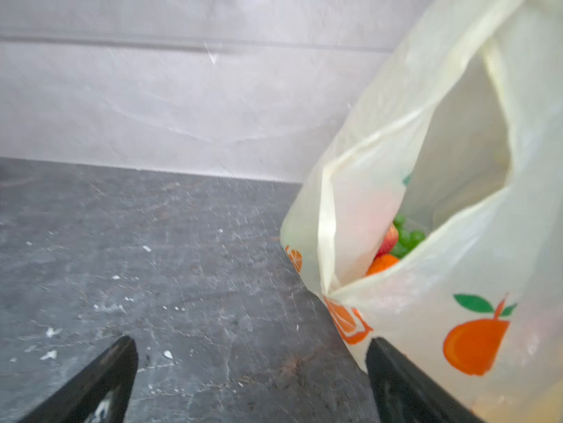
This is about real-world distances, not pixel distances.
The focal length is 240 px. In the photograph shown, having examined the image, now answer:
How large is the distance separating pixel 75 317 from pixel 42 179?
1.161 ft

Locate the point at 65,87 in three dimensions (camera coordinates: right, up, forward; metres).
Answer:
(-0.425, 0.229, 0.417)

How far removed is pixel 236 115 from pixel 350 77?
0.711 ft

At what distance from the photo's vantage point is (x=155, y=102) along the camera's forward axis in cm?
43.9

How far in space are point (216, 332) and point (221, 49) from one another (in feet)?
1.361

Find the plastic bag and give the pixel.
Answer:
(478,256)

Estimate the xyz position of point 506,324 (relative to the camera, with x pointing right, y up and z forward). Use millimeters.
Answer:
(128, -61, 153)

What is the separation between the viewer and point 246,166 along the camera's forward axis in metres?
0.517

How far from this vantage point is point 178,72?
414mm

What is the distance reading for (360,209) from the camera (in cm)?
15.5

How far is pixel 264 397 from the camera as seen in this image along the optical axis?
0.687 feet

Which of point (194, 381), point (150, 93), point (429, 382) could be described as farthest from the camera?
point (150, 93)

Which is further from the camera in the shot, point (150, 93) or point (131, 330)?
point (150, 93)

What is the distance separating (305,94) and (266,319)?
0.369 m

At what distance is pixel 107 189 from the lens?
1.358 feet

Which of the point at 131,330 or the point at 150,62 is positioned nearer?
the point at 131,330

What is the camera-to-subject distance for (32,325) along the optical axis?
8.62 inches

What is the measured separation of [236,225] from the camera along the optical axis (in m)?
0.380
